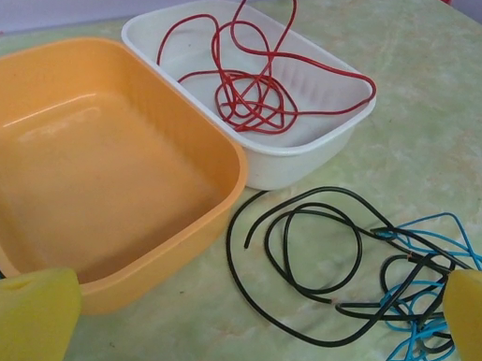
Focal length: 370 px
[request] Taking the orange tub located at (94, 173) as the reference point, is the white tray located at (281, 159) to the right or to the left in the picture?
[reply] right
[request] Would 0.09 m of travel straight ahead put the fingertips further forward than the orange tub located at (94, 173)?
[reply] no
